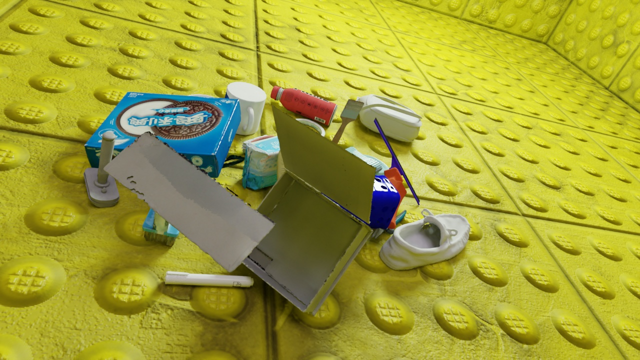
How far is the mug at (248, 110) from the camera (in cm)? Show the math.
Edges: (244, 82), (244, 135)
Real span across the view ≈ 12.3 cm
Span in the image = 135 - 82 = 53 px
Focal length ≈ 460 px
Distance from the camera = focal length × real span / span in the image = 460 × 12.3 / 53 = 106.8 cm
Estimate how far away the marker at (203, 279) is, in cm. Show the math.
Edges: (164, 277), (253, 281)
Real span across the view ≈ 13.5 cm
Span in the image = √((253 - 164)² + (281 - 277)²) = 89 px
Distance from the camera = focal length × real span / span in the image = 460 × 13.5 / 89 = 69.8 cm
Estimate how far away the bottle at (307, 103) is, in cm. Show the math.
Edges: (271, 91), (334, 116)
Real span across the view ≈ 17.9 cm
Span in the image = √((334 - 271)² + (116 - 91)²) = 68 px
Distance from the camera = focal length × real span / span in the image = 460 × 17.9 / 68 = 121.1 cm
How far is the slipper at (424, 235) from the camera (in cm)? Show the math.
Edges: (389, 267), (463, 216)
Real span across the view ≈ 18.0 cm
Span in the image = √((463 - 389)² + (267 - 216)²) = 90 px
Distance from the camera = focal length × real span / span in the image = 460 × 18.0 / 90 = 92.0 cm
